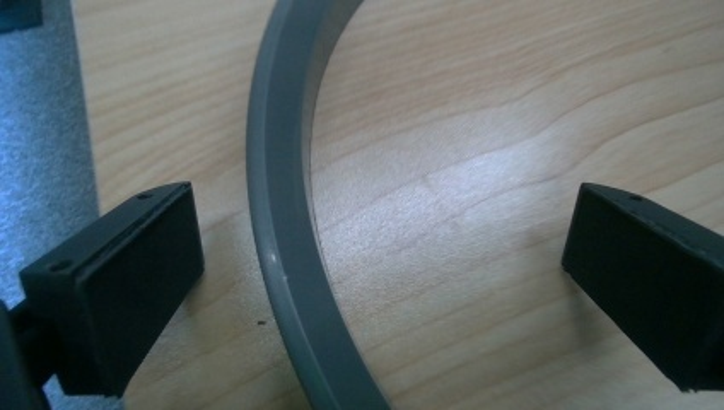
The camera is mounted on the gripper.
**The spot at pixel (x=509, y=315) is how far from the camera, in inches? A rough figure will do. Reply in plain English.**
Looking through the camera, the spot at pixel (x=509, y=315) is about 4 in away.

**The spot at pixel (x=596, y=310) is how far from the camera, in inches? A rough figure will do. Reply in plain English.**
Looking through the camera, the spot at pixel (x=596, y=310) is about 4 in away.

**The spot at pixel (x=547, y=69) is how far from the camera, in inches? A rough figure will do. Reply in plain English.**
Looking through the camera, the spot at pixel (x=547, y=69) is about 5 in away.

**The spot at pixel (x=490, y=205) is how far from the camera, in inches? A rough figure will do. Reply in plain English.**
Looking through the camera, the spot at pixel (x=490, y=205) is about 4 in away.

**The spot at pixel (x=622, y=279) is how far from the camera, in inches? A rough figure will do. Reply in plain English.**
Looking through the camera, the spot at pixel (x=622, y=279) is about 3 in away.

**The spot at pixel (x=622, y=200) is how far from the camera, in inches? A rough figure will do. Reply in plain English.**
Looking through the camera, the spot at pixel (x=622, y=200) is about 3 in away.

